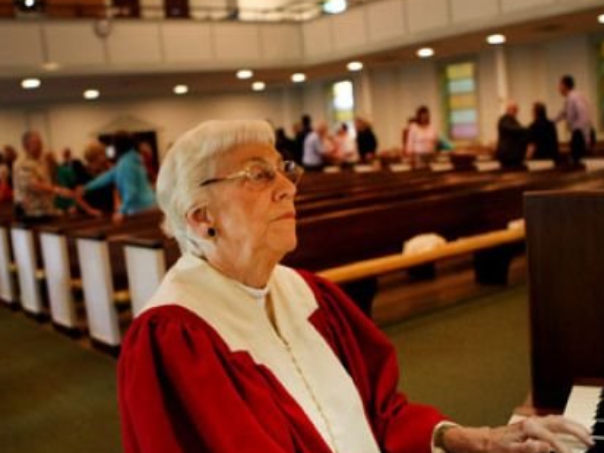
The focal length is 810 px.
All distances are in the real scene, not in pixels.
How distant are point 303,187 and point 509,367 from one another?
5287 mm

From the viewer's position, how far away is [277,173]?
1788mm

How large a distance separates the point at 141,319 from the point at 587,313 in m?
1.55

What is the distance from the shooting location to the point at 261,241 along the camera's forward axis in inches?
69.5

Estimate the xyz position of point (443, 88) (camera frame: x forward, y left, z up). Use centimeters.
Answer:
(1892, -333, 324)

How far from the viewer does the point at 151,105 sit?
2163 centimetres

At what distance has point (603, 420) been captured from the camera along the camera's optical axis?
176 centimetres

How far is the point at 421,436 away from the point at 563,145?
1286cm

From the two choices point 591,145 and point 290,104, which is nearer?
point 591,145

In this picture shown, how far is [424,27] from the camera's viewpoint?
14.2 meters

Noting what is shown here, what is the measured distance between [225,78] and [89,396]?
14.7m

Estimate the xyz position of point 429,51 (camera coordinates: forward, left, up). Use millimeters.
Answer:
(16718, -2636, 3617)

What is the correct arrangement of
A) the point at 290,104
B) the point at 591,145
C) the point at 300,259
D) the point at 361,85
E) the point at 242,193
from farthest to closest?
the point at 290,104 → the point at 361,85 → the point at 591,145 → the point at 300,259 → the point at 242,193

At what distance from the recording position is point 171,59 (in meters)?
15.9

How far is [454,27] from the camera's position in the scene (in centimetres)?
1360

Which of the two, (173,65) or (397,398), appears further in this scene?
(173,65)

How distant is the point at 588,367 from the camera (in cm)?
257

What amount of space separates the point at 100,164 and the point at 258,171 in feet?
24.6

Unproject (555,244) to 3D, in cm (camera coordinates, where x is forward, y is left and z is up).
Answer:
(257, -81, -6)

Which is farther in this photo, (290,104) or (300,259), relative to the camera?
(290,104)

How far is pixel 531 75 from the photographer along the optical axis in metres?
16.7

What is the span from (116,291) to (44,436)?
2.04 metres

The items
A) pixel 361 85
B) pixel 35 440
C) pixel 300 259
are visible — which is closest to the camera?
pixel 35 440
